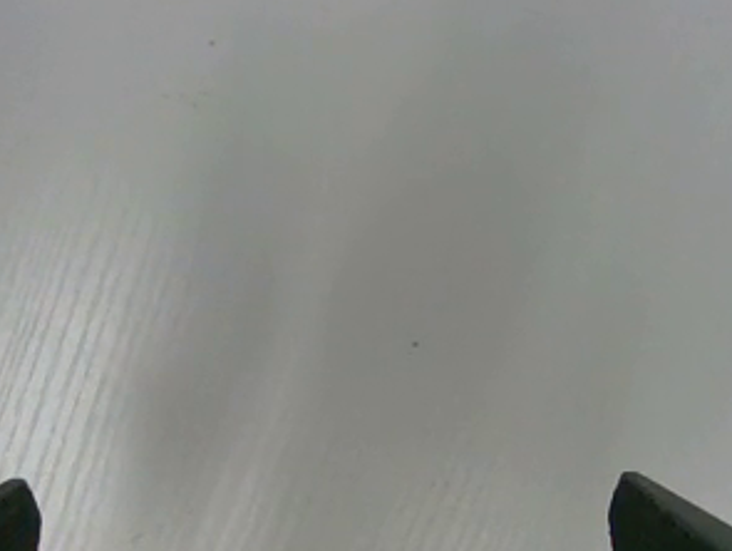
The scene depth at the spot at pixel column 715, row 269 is 0.31 meters.
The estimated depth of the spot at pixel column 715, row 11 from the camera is 0.32 meters.
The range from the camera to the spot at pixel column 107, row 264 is 0.28 meters.
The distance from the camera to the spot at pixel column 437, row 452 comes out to 0.29 meters.
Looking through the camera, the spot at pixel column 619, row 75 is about 0.31 meters away.
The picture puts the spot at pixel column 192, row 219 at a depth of 0.29 meters.
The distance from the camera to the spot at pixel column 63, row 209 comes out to 0.28 meters.
